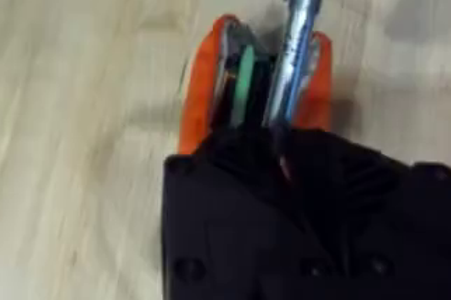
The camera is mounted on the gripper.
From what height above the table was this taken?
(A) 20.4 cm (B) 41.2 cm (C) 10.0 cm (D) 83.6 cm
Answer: B
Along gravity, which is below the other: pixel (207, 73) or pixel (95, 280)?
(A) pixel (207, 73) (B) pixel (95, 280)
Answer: B
